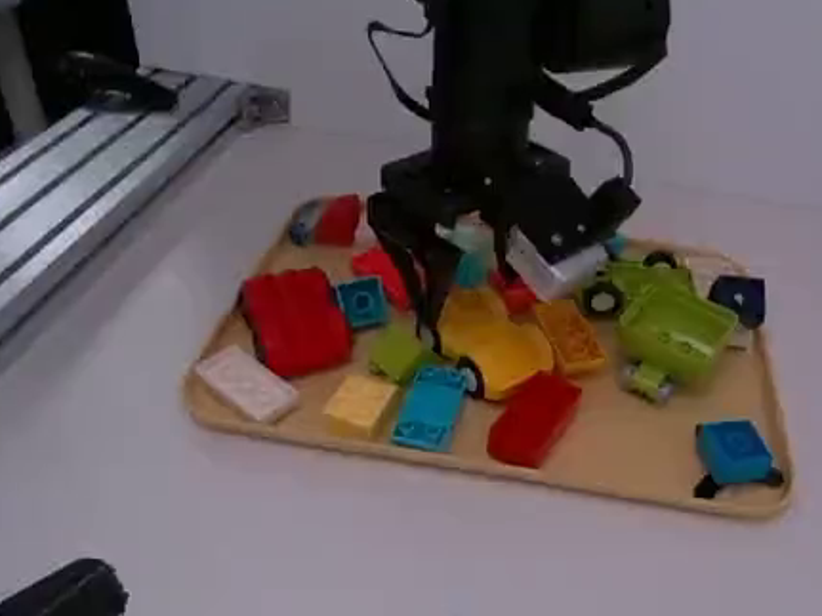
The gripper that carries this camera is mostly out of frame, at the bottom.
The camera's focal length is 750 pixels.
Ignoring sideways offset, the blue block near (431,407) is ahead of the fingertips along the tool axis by 31.4 centimeters.
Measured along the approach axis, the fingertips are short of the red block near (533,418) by 30.7 centimeters.
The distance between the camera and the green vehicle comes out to 49.7 centimeters.
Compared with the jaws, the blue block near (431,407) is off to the left.
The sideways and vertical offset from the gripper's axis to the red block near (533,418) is 3.1 centimeters right and 17.3 centimeters down.
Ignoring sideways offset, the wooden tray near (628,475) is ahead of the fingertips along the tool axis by 29.3 centimeters.
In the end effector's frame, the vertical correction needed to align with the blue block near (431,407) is 16.9 centimeters down.
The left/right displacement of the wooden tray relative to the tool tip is 8.8 centimeters right.
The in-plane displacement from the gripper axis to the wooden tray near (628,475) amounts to 8.8 centimeters right and 20.5 centimeters down.
